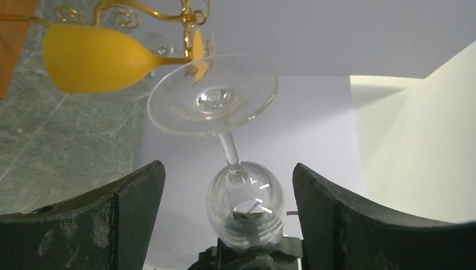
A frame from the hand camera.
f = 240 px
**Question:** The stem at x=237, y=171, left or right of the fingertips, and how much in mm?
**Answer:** Should be 6 millimetres to the right.

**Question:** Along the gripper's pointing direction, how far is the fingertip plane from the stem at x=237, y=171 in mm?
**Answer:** 15 millimetres.

